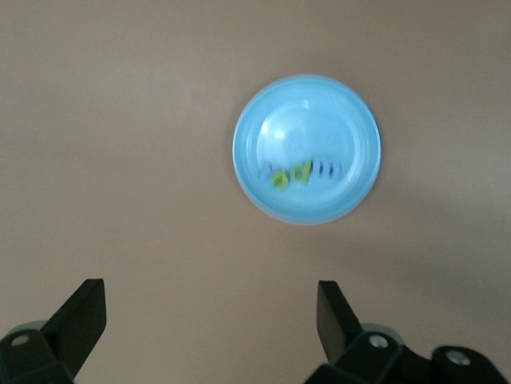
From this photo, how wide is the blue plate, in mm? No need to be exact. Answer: Best guess: 198 mm.
